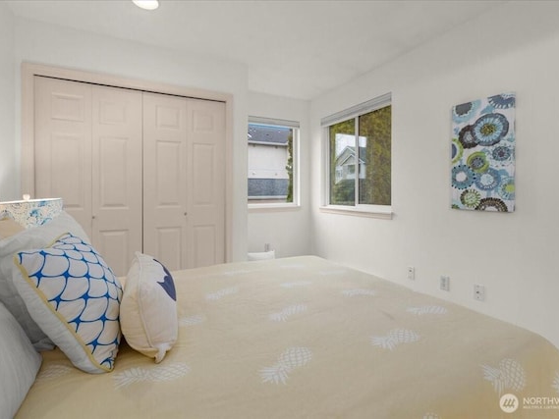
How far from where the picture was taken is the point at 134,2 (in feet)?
7.36

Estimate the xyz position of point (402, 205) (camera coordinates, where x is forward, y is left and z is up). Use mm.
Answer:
(3133, -1265, 40)

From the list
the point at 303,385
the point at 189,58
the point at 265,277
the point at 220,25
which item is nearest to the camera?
the point at 303,385

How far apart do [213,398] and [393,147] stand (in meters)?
3.07

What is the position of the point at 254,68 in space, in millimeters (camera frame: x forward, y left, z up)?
(3430, 277, 1595)

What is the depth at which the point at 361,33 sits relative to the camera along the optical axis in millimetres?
2690

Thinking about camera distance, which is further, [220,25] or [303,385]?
[220,25]

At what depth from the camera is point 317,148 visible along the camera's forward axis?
4480 mm

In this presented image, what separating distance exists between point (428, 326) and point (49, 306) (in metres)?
1.17

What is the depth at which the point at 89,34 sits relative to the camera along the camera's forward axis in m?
2.66

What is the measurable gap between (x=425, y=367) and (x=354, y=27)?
267 cm

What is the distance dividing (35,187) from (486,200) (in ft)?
12.0

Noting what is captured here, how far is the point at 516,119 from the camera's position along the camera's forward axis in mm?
2199

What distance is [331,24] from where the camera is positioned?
2.55 meters

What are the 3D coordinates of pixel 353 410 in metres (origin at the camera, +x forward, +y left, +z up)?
(0.69, -0.17, -0.46)

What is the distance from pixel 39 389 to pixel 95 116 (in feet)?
8.50

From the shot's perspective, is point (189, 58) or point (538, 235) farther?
point (189, 58)

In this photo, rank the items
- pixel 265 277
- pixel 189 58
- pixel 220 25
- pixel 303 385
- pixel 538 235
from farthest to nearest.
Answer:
pixel 189 58
pixel 220 25
pixel 538 235
pixel 265 277
pixel 303 385

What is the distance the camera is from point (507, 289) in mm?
2277

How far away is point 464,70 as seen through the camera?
2527mm

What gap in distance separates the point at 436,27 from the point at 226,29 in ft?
5.87

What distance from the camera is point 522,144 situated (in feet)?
7.12

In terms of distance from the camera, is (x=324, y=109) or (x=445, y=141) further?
(x=324, y=109)
